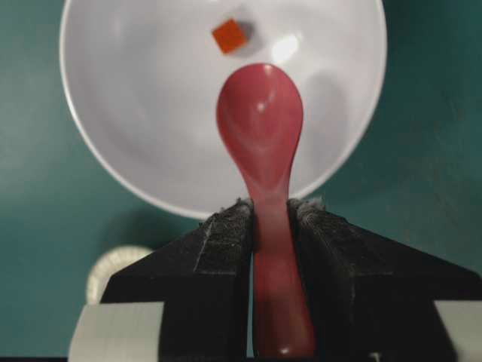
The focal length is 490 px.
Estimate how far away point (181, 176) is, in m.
0.249
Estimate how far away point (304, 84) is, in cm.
26.0
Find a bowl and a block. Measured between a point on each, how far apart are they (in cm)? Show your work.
Bowl: at (136, 136), depth ~ 25.7 cm
Block: at (227, 35), depth ~ 26.2 cm
Offset across the image ~ 7.2 cm
Depth offset = 26.2 - 25.7 = 0.5 cm
Total distance = sqrt(offset across the image**2 + depth offset**2) = sqrt(7.2**2 + 0.5**2) = 7.2 cm
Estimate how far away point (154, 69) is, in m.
0.274
